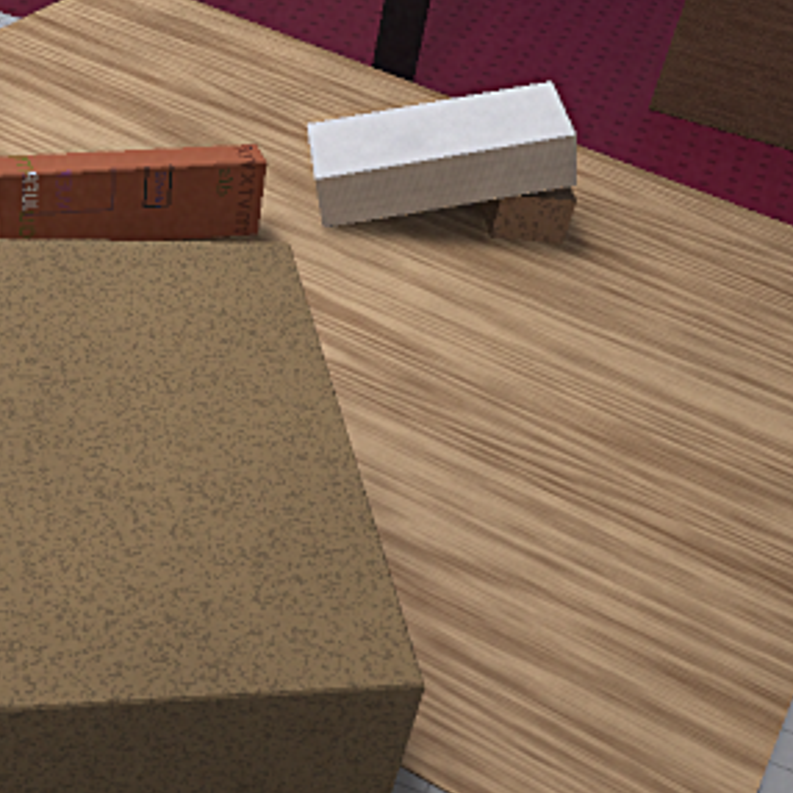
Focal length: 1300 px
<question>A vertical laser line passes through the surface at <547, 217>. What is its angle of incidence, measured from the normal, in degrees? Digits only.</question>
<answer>90</answer>
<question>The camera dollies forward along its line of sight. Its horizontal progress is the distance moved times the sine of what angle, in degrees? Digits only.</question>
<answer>52</answer>
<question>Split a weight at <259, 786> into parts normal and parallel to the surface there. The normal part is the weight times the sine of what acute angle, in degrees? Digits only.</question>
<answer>0</answer>
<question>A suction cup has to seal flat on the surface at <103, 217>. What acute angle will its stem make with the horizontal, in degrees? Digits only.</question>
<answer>0</answer>
